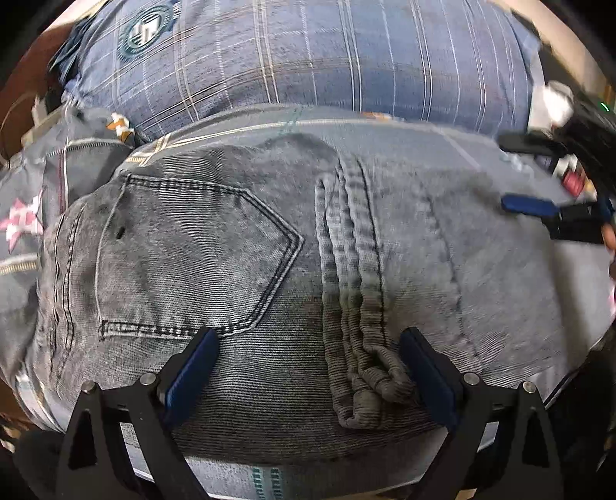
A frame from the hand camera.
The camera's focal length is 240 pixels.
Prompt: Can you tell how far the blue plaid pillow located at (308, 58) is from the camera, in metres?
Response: About 0.287 m.

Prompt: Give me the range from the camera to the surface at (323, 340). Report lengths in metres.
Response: About 0.122 m.

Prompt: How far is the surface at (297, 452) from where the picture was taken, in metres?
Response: About 0.086 m.

